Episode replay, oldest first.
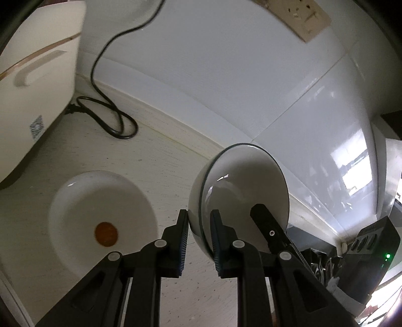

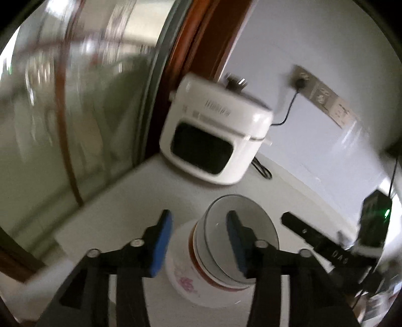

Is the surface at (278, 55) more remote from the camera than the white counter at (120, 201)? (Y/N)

Y

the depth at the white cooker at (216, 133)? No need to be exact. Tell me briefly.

The white cooker at (216, 133) sits about 31 cm away.

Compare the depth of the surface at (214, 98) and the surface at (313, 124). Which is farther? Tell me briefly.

Farther: the surface at (313, 124)

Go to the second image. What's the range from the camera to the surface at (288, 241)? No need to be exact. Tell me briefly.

It's about 32 cm away.

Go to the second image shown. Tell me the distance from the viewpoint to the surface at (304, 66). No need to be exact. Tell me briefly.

That's 35 cm.

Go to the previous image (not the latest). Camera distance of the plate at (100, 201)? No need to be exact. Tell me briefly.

Around 17 cm.

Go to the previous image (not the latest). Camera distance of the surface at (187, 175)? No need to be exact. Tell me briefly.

It's 27 cm away.

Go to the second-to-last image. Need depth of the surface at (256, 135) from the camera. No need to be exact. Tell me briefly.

It's 28 cm away.

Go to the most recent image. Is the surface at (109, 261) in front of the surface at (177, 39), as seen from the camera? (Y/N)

Y

